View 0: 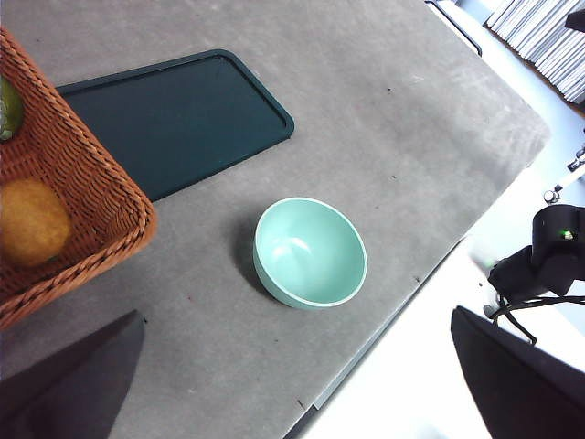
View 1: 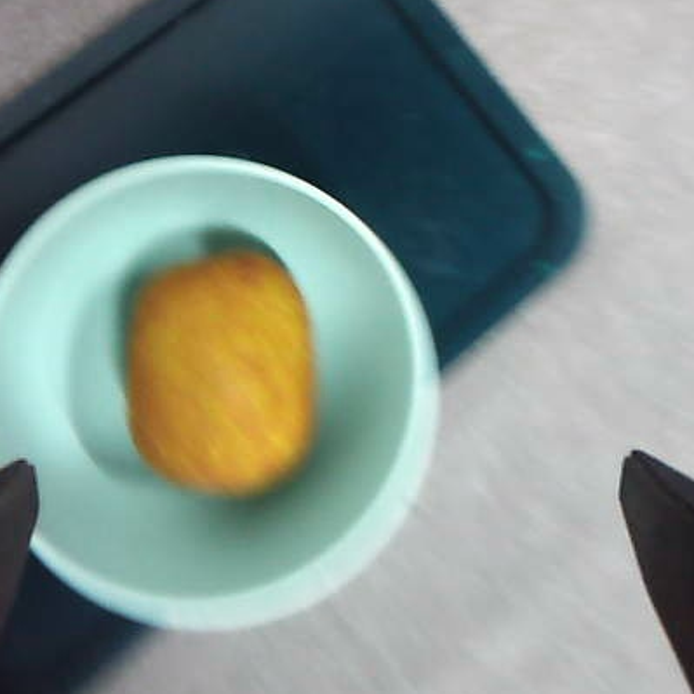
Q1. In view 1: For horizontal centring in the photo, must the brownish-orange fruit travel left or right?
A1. right

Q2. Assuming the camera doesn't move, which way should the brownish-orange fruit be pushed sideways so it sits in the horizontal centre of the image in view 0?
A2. right

